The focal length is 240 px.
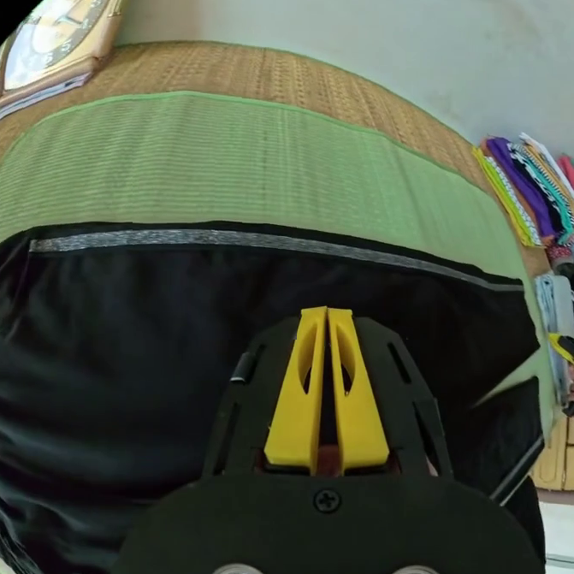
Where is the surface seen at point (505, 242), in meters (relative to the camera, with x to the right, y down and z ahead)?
(0.588, -0.149, 0.483)

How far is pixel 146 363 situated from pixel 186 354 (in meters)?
0.035

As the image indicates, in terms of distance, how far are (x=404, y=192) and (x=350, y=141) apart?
5.01 inches

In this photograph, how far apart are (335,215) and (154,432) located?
0.298 meters

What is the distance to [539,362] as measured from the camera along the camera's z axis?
1.203ft

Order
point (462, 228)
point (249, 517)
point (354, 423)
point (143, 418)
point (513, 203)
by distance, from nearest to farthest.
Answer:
point (249, 517) < point (354, 423) < point (143, 418) < point (462, 228) < point (513, 203)

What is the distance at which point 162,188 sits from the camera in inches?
9.41

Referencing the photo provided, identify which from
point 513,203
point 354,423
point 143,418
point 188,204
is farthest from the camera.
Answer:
point 513,203

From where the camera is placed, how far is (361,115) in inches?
16.74

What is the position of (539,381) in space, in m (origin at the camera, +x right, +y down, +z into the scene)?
(0.613, 0.214, 0.340)

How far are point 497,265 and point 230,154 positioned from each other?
578mm

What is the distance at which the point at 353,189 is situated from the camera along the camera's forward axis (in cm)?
32.4

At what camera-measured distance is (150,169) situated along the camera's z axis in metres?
0.243

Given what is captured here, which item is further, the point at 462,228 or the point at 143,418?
the point at 462,228

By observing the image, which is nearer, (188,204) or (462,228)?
(188,204)

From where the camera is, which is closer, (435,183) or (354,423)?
(354,423)

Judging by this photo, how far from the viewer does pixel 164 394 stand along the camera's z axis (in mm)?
168

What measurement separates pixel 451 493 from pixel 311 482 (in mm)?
35

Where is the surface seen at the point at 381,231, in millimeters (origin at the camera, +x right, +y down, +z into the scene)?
(127, -80, 314)

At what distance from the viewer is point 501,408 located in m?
0.265

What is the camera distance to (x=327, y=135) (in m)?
0.355

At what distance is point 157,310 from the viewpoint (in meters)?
0.189

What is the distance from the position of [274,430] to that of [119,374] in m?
0.168
